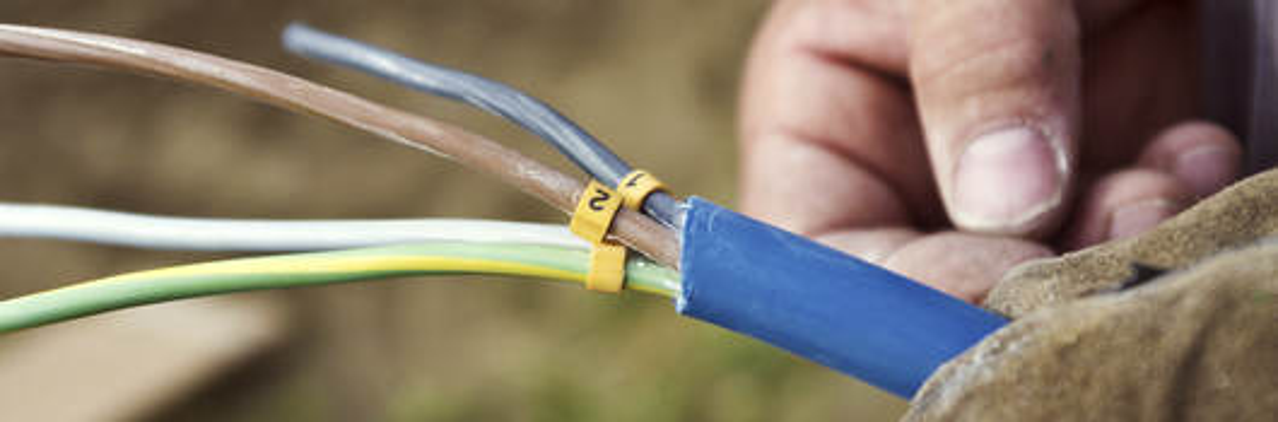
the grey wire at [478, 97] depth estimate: 185 millimetres
